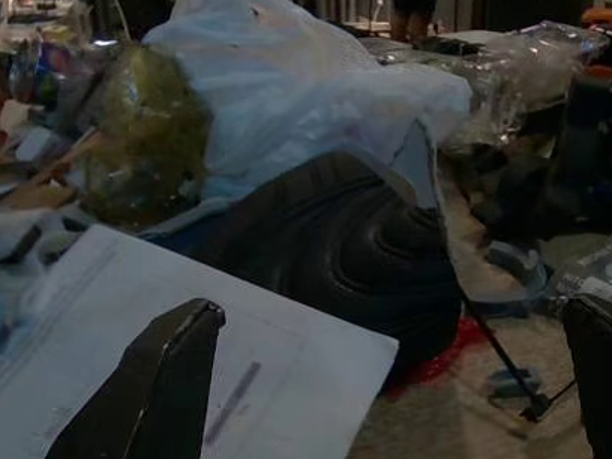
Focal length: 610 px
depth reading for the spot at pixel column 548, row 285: 290 millimetres.
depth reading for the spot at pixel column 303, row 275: 247 millimetres.
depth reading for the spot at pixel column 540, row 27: 493 millimetres.
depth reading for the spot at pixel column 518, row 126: 422 millimetres.
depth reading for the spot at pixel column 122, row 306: 241 millimetres.
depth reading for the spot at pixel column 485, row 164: 409 millimetres.
